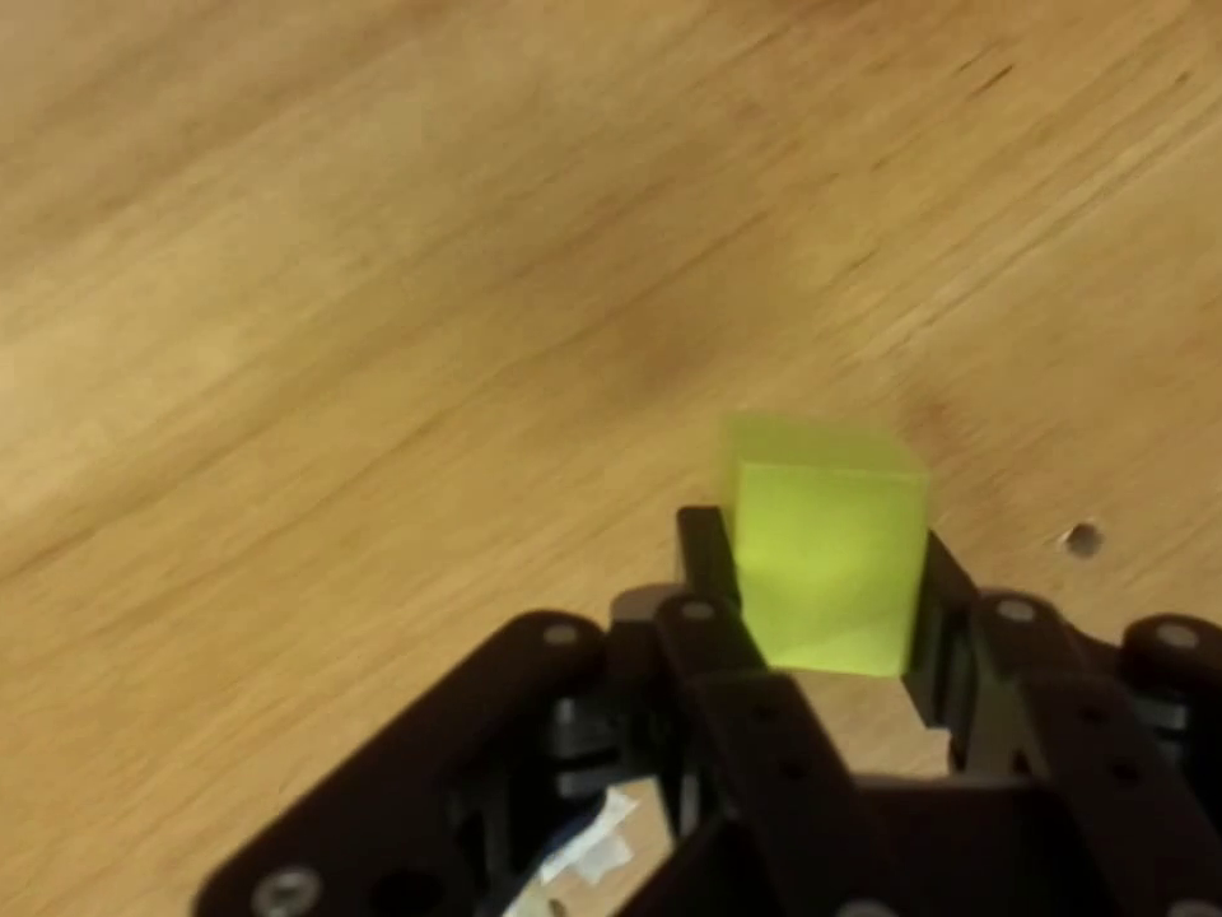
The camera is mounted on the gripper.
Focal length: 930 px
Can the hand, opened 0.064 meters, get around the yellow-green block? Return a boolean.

True

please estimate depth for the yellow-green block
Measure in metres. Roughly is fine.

About 0.14 meters

